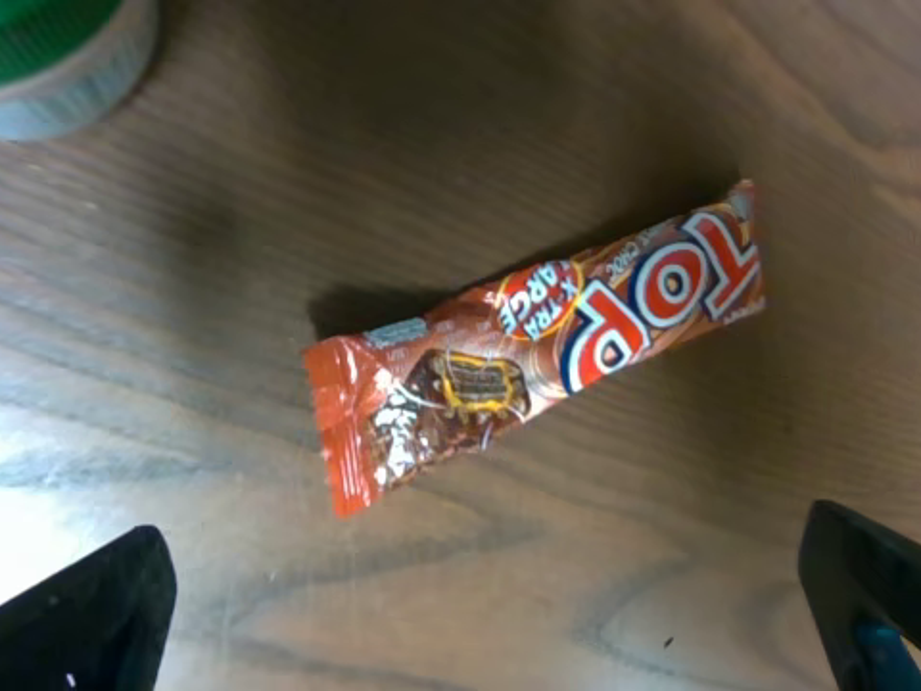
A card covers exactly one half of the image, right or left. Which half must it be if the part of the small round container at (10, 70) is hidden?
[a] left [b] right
a
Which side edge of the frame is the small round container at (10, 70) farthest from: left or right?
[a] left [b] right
b
